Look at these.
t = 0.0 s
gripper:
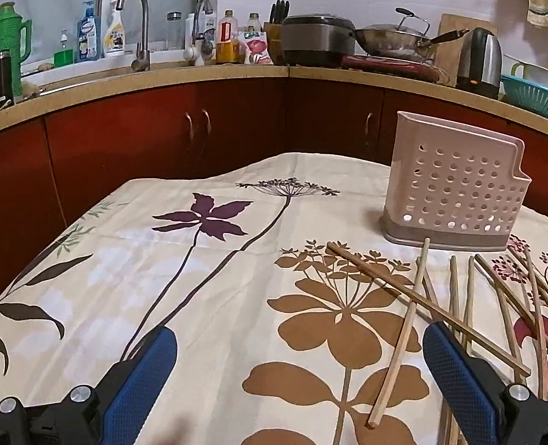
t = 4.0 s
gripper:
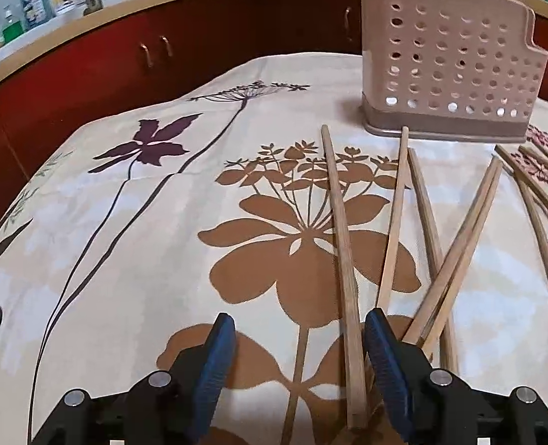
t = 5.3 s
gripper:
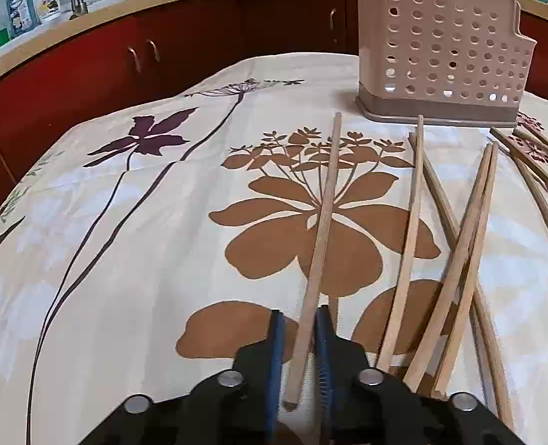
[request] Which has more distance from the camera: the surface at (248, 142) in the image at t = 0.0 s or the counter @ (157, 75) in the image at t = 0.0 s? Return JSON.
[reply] {"value": "surface at (248, 142) in the image at t = 0.0 s"}
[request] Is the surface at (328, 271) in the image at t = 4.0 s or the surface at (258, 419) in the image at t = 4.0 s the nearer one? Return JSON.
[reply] {"value": "surface at (258, 419) in the image at t = 4.0 s"}
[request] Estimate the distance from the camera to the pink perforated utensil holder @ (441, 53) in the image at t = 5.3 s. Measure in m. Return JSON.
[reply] {"value_m": 0.203}
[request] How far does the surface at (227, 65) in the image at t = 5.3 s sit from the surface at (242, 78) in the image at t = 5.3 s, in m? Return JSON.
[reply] {"value_m": 0.500}
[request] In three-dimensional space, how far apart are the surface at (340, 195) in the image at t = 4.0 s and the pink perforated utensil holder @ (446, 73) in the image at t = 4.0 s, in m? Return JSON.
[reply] {"value_m": 0.142}
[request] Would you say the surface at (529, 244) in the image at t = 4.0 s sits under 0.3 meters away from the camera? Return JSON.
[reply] {"value": true}
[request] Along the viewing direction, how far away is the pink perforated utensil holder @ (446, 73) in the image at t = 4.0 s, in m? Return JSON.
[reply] {"value_m": 0.200}
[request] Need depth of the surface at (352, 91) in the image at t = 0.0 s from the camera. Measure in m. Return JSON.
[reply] {"value_m": 0.846}
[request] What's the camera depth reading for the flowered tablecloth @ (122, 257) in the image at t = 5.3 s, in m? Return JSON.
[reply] {"value_m": 0.169}
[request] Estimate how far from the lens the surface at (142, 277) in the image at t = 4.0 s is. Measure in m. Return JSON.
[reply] {"value_m": 0.173}
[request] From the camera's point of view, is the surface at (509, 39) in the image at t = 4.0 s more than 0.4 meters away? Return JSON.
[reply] {"value": false}
